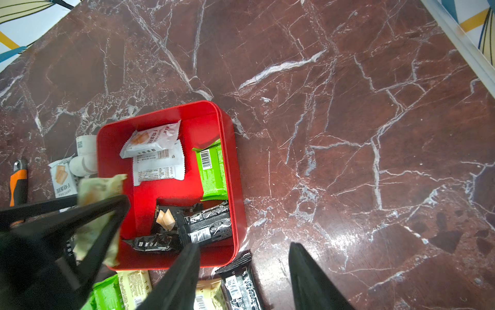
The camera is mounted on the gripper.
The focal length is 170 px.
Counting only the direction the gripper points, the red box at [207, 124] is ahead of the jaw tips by one hundred ninety-eight millimetres.
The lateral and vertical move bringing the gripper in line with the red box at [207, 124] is fifty-nine millimetres to the left and three millimetres up.
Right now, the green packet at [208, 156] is one hundred seventy-one millimetres from the gripper tips.
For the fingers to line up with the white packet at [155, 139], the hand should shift one hundred thirty-one millimetres to the left.
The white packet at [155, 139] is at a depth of two hundred fifty-six millimetres.
